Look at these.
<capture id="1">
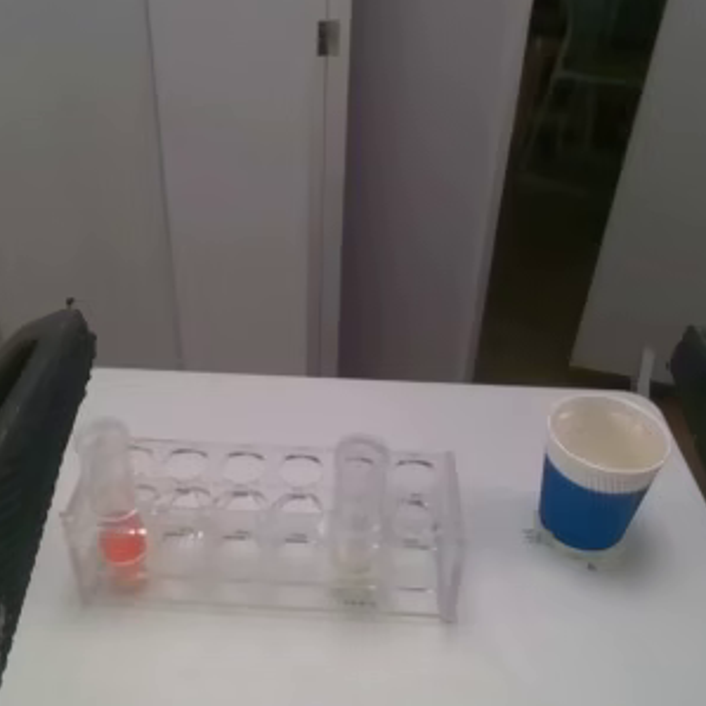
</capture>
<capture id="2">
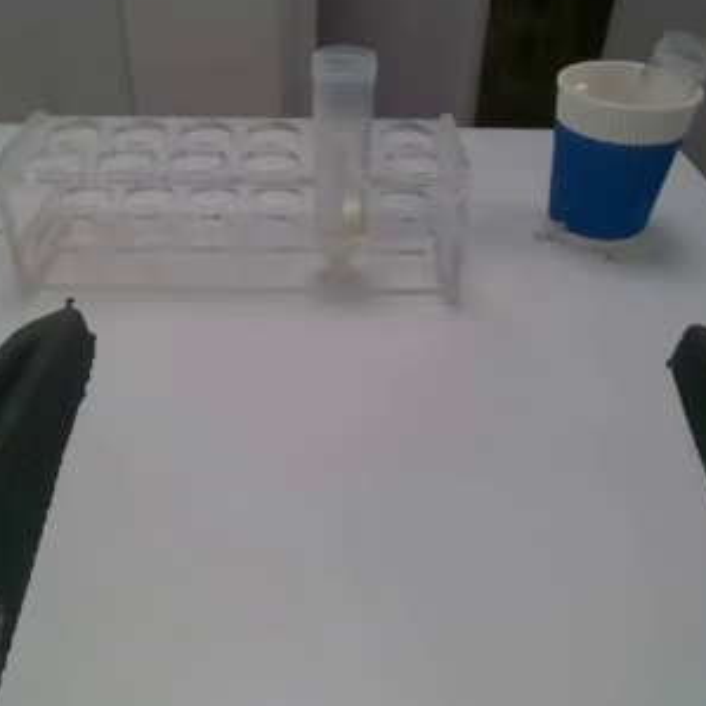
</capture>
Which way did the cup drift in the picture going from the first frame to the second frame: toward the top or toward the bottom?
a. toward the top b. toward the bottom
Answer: a. toward the top
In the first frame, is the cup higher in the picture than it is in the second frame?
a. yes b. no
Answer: b. no
